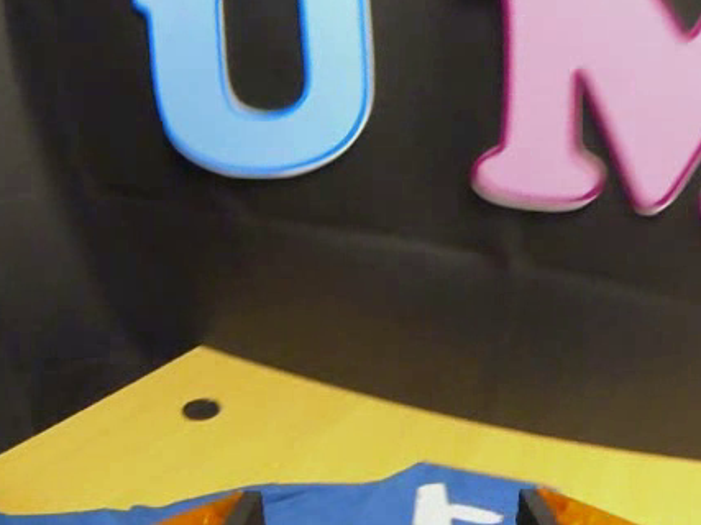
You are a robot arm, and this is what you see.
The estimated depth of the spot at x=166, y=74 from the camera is 60.2 centimetres.
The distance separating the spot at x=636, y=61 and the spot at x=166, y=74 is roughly 53.5 centimetres.
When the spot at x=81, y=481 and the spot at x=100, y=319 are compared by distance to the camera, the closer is the spot at x=81, y=481.
